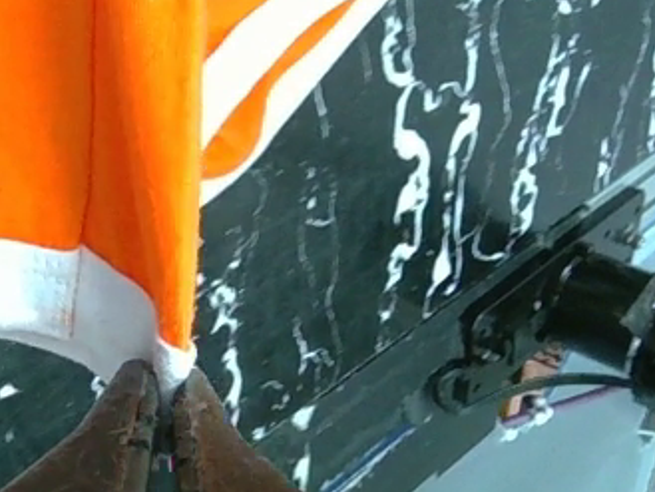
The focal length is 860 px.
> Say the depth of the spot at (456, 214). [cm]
The spot at (456, 214) lies at roughly 45.2 centimeters from the camera.
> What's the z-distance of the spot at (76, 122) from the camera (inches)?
The range from the camera to the spot at (76, 122) is 6.7 inches.
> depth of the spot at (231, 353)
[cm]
The range from the camera to the spot at (231, 353) is 35.0 centimeters.
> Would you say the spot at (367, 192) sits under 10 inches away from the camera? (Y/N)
N
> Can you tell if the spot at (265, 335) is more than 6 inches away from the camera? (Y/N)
Y
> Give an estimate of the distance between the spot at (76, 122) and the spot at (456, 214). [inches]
Measured point to point, the spot at (76, 122) and the spot at (456, 214) are 12.0 inches apart.
